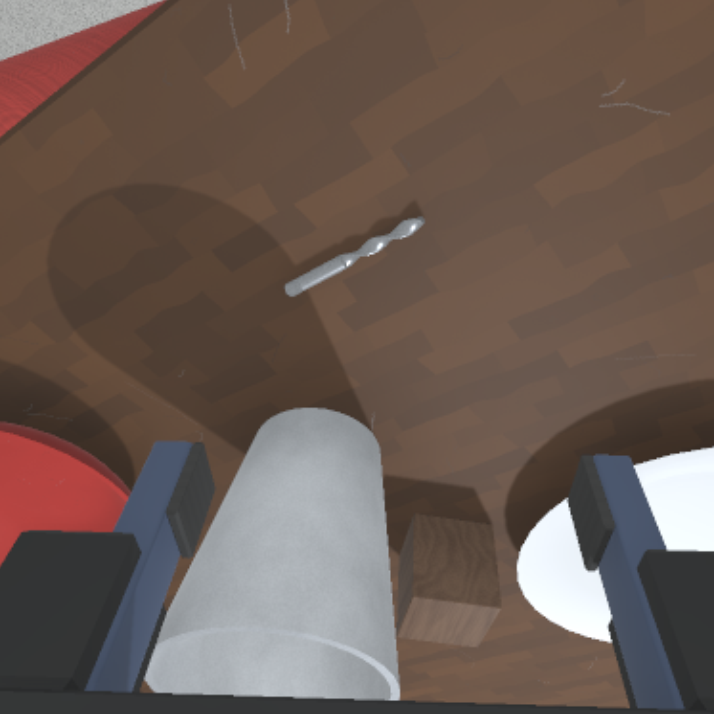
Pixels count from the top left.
Prompt: Can you confirm pixel x=481, y=358 lies to the right of the end effector? Yes or no?
Response: Yes.

Prompt: Along the approach direction, how far must the gripper still advance to reach the cup?
Response: ~1.9 cm.

Prompt: right of the claw: the drill bit? Yes or no?
Response: No.

Prompt: how far left-right is the block relative to the hand
Response: 2.3 cm to the right.

